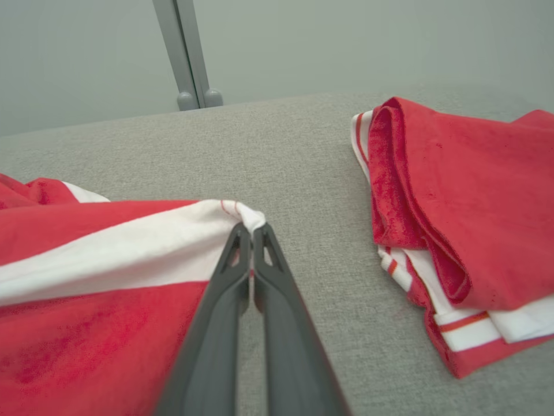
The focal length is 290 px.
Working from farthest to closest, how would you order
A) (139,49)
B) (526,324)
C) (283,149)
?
(139,49) > (283,149) > (526,324)

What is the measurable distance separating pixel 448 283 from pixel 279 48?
0.592 metres

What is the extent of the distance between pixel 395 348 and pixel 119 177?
24.2cm

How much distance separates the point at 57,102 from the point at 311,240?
740mm

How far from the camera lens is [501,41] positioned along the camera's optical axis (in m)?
0.649

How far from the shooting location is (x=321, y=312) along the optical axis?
6.46 inches

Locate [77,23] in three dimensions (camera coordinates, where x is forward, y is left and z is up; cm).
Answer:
(51.0, 39.7, 37.0)

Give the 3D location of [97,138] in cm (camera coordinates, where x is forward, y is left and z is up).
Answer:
(29.8, 20.2, 7.9)

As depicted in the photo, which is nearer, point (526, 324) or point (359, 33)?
point (526, 324)

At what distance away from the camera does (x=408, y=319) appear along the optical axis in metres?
0.163

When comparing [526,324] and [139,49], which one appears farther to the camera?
[139,49]

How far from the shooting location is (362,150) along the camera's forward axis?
0.804 ft

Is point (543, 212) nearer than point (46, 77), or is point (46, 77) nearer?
point (543, 212)

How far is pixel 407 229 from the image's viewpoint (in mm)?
183

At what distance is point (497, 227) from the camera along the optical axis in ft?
0.558

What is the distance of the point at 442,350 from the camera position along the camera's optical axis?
149 millimetres

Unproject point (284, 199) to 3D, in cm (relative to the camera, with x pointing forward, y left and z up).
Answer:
(22.0, -0.5, 0.6)

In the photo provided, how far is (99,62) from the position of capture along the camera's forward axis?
56.9 centimetres

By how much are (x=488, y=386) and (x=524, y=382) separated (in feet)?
0.061

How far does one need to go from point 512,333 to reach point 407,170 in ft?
0.320

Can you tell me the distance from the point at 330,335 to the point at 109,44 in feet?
2.241

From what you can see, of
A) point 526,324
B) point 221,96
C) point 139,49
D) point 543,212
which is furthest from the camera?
point 221,96

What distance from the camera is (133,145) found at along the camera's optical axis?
28.1cm
